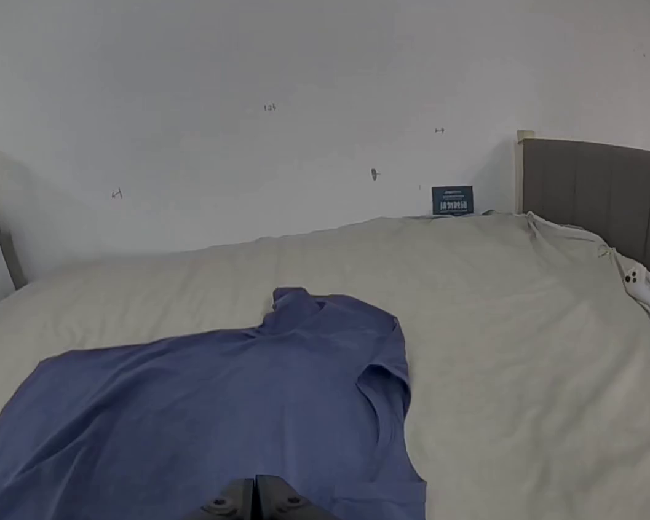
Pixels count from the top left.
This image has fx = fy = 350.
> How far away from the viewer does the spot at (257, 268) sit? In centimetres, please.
Around 87.5 cm
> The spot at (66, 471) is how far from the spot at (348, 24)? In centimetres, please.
Around 146.1 cm
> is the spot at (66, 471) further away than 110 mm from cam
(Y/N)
Y
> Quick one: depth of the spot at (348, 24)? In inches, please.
Around 44.6 in
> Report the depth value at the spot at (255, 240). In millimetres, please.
Around 1190 mm
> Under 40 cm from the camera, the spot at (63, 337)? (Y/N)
N
